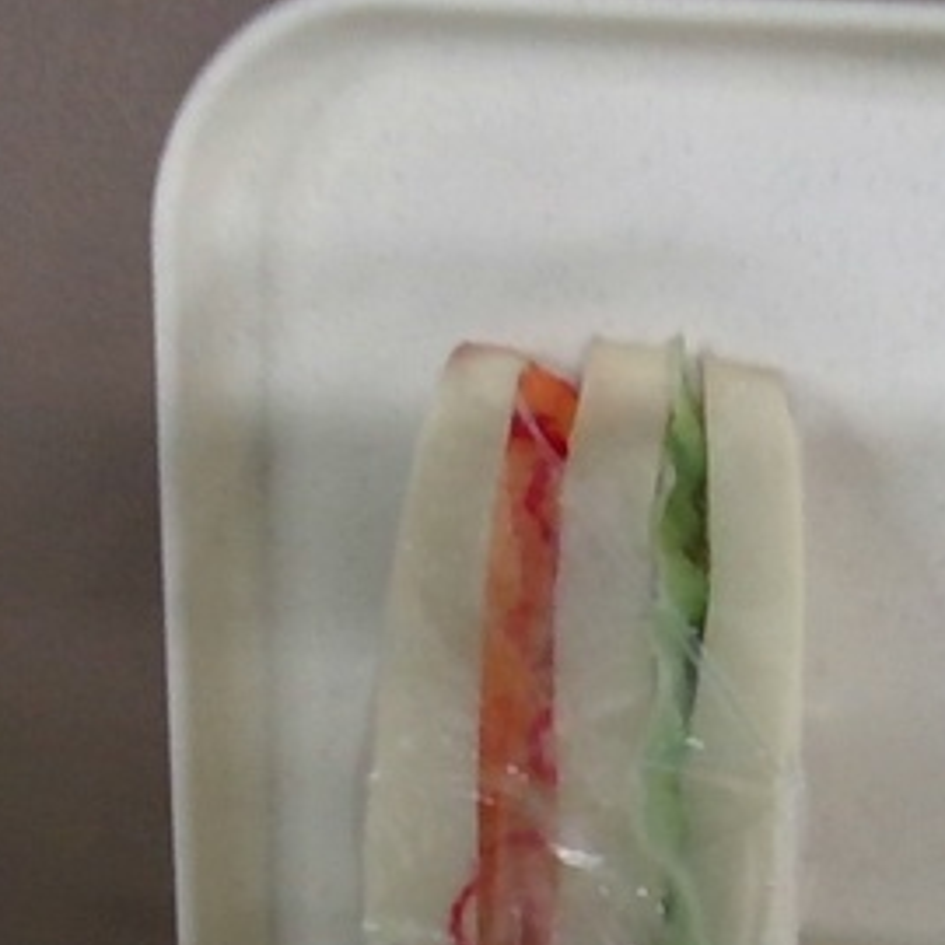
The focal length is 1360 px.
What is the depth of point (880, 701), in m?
0.193
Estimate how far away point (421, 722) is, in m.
0.158
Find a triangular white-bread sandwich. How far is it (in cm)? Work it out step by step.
Position in the image: (579, 943)
Opposite edges: (361, 911), (797, 940)
Size in pixels = sqrt((797 - 361)^2 + (940 - 911)^2) = 437 px
Actual size ≈ 5.0 cm
Depth = focal length * actual size / size in pixels = 1360 * 5.0 / 437 = 15.6 cm
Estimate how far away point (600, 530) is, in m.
0.162
